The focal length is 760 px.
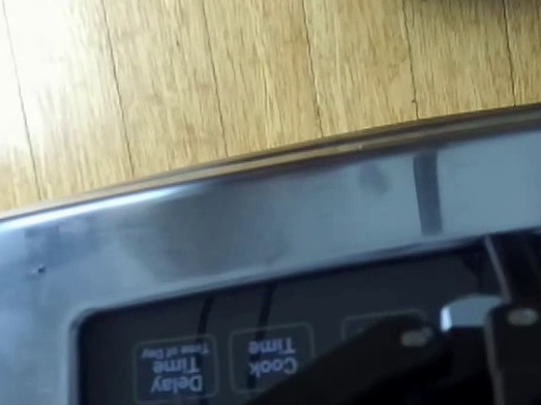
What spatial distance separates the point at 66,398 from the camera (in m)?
0.187

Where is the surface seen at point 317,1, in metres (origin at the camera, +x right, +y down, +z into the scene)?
(0.066, -0.278, 1.050)

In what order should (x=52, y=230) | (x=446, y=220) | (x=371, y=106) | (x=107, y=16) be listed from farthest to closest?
(x=107, y=16) > (x=371, y=106) > (x=52, y=230) > (x=446, y=220)

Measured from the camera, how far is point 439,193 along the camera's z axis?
0.583ft

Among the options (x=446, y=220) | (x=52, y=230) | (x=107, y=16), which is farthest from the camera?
(x=107, y=16)

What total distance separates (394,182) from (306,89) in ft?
2.951

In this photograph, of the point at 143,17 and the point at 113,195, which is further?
the point at 143,17

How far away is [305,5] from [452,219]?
92.1cm

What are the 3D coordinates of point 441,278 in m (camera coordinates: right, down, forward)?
(0.040, 0.018, 0.176)

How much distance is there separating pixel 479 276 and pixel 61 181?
1039mm

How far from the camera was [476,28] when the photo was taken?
1007mm

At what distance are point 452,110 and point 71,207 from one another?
88.7cm

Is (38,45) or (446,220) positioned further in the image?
(38,45)

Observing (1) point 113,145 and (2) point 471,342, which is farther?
(1) point 113,145

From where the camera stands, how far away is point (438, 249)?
17.6 cm

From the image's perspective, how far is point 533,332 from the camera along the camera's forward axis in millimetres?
118

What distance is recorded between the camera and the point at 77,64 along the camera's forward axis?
112.9cm

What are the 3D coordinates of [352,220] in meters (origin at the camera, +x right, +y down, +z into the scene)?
(0.020, 0.004, 0.181)

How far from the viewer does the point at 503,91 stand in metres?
1.010

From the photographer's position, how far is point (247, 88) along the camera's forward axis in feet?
3.554

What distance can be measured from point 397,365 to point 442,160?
0.079 metres

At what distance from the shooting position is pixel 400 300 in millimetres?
176
